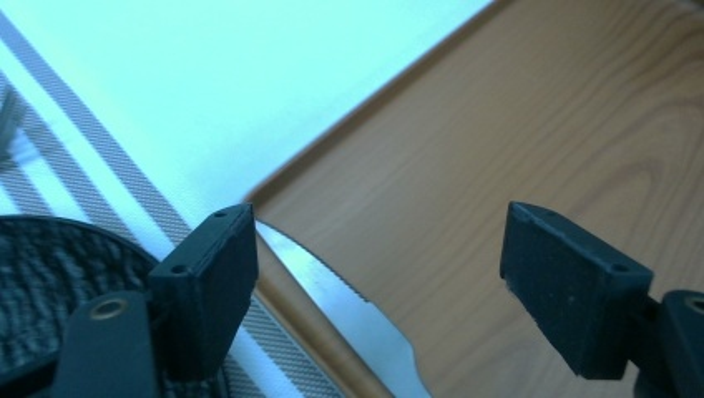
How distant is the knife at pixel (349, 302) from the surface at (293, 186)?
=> around 6.8 cm
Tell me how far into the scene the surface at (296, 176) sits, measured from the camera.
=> around 19.3 cm
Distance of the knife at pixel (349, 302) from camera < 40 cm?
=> yep
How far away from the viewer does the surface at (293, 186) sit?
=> around 19.3 cm
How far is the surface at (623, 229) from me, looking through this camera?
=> around 19.2 cm
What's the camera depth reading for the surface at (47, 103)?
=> around 21.3 cm
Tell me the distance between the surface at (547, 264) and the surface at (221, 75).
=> around 21.7 cm
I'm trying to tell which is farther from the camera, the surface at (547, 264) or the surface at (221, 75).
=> the surface at (221, 75)
